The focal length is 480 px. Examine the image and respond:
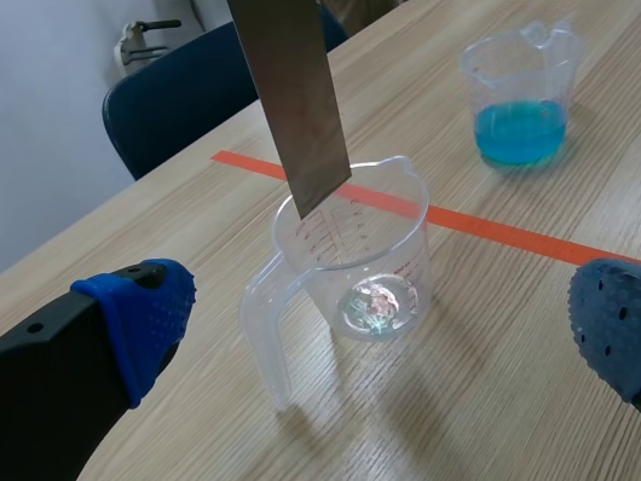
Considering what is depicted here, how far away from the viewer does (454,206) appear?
390 millimetres

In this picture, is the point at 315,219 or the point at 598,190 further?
the point at 598,190

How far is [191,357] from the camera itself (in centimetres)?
34.7

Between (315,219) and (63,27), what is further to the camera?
(63,27)

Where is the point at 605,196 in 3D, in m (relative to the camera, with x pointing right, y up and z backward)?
(0.215, 0.033, -0.348)

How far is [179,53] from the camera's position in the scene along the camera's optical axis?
2.330ft

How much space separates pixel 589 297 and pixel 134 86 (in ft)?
2.30

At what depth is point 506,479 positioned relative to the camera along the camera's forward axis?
22.3cm

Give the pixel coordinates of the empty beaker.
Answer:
(359, 274)

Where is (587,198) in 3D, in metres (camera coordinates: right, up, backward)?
(0.203, 0.032, -0.351)

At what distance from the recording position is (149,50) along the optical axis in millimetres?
2143

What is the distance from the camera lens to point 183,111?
2.297 feet

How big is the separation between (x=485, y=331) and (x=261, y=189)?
288mm

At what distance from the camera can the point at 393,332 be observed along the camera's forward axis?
301mm

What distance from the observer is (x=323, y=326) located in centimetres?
33.1

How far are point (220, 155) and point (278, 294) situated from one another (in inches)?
14.40

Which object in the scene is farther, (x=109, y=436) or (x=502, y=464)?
(x=109, y=436)

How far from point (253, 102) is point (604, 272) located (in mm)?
724

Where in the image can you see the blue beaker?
(523, 94)
